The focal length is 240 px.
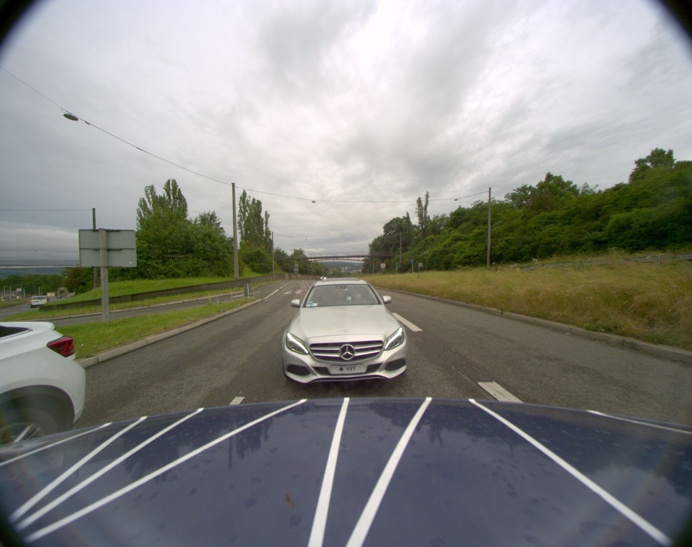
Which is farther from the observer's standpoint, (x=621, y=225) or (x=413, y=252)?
(x=413, y=252)

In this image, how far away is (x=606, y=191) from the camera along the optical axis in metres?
28.6

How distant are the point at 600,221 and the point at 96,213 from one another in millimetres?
54530

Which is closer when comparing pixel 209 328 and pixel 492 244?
pixel 209 328

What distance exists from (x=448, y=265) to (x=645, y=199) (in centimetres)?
2385

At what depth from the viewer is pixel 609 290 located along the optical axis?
5981 mm

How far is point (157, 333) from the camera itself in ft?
22.6

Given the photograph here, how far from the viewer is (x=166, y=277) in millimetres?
27076

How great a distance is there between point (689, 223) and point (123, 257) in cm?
3333

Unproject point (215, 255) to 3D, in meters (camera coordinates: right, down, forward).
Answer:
(-16.21, -2.53, 29.88)

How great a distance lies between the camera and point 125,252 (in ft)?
32.0

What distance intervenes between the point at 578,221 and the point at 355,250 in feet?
182

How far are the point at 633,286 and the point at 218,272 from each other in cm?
3367

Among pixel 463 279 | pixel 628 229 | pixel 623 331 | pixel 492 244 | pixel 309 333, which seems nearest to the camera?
pixel 309 333

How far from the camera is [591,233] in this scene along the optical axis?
23.2 m

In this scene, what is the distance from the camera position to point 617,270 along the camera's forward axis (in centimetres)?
707

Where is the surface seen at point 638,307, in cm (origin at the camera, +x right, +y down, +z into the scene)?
(628, 66, 525)

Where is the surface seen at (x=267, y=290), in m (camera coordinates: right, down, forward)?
(-8.44, 1.55, 25.58)

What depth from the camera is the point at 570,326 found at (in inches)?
233

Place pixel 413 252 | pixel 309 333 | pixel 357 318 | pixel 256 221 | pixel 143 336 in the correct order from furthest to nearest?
pixel 256 221, pixel 413 252, pixel 143 336, pixel 357 318, pixel 309 333

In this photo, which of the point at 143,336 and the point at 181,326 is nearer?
the point at 143,336

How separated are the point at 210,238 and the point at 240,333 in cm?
2725

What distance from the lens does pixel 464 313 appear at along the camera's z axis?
913 centimetres
